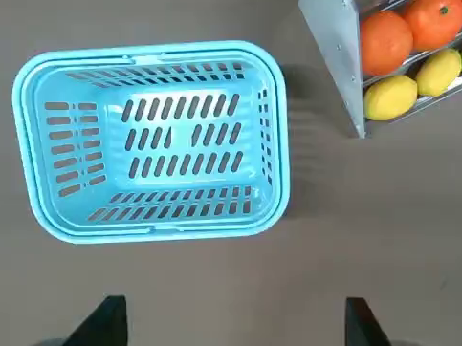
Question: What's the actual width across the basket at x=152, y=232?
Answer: 23.0 centimetres

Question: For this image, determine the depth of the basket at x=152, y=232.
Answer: 46.5 centimetres

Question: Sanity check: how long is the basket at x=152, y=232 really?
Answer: 32.3 centimetres

